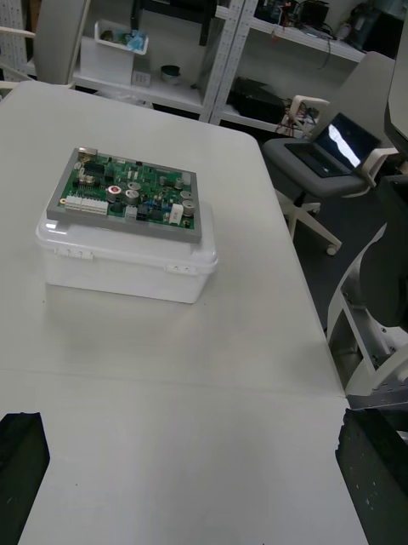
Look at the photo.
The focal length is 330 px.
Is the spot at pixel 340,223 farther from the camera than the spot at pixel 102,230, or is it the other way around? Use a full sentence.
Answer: For the spot at pixel 340,223 versus the spot at pixel 102,230, the deeper object is the spot at pixel 340,223.
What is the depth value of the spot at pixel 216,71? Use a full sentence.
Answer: As far as I can tell, the spot at pixel 216,71 is 2.59 m from the camera.
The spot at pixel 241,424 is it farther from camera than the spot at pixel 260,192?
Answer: no
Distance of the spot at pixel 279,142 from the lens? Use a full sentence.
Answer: The estimated depth of the spot at pixel 279,142 from the camera is 1.87 m.
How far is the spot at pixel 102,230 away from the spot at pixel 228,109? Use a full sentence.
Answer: The estimated distance from the spot at pixel 228,109 to the spot at pixel 102,230 is 2.84 m.
